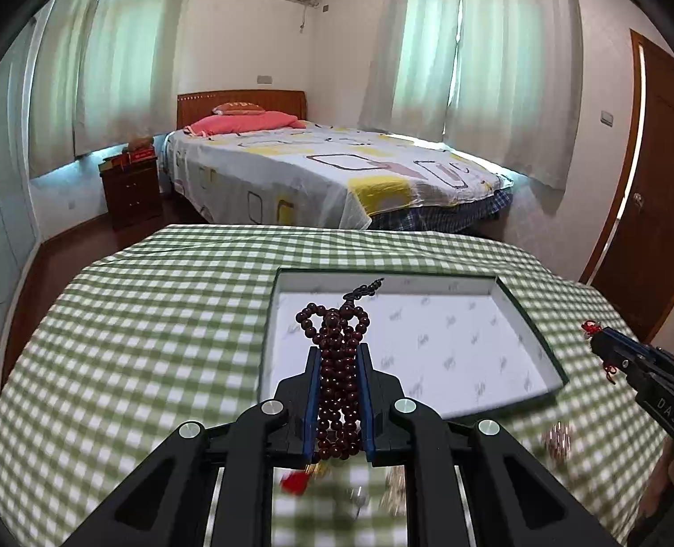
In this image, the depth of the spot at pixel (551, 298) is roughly 41 centimetres.
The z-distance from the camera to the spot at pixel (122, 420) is 17 centimetres.
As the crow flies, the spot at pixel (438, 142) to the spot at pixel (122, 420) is 207 centimetres.
